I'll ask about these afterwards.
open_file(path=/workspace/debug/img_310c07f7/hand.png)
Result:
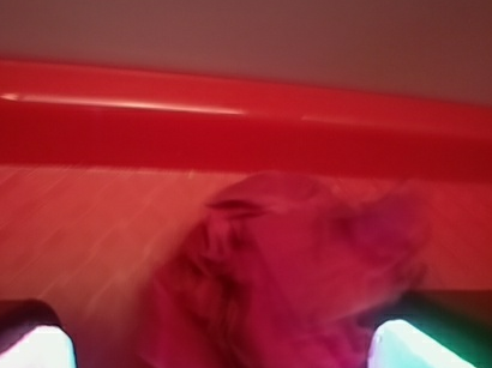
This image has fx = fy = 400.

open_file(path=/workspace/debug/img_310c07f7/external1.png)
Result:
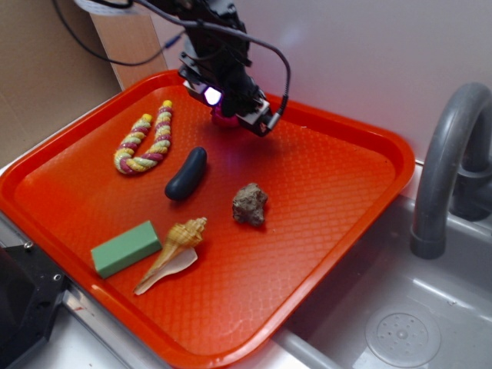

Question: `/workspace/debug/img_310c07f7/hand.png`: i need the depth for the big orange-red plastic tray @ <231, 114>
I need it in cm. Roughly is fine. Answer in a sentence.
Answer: The distance between the camera and the big orange-red plastic tray @ <231, 114> comes out to 12 cm.

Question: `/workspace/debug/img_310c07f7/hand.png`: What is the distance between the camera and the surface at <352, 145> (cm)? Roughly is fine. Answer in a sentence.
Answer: From the lens, the surface at <352, 145> is about 13 cm away.

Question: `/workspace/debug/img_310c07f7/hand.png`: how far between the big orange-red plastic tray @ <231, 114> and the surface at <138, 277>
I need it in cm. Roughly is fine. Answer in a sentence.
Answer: The direct distance between the big orange-red plastic tray @ <231, 114> and the surface at <138, 277> works out to 5 cm.

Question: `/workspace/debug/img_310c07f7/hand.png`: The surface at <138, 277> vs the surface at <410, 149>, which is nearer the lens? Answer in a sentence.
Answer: Between the surface at <410, 149> and the surface at <138, 277>, the nearer to the camera turns out to be the surface at <138, 277>.

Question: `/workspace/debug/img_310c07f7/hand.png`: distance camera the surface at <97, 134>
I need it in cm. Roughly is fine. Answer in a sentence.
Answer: From where the picture was taken, the surface at <97, 134> is about 10 cm away.

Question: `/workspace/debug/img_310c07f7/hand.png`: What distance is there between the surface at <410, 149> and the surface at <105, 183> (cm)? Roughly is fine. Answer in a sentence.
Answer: The distance separating the surface at <410, 149> and the surface at <105, 183> is roughly 10 cm.

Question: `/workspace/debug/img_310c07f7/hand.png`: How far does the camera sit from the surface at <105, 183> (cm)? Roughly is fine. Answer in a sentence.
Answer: Seen from the camera, the surface at <105, 183> lies at a depth of 10 cm.

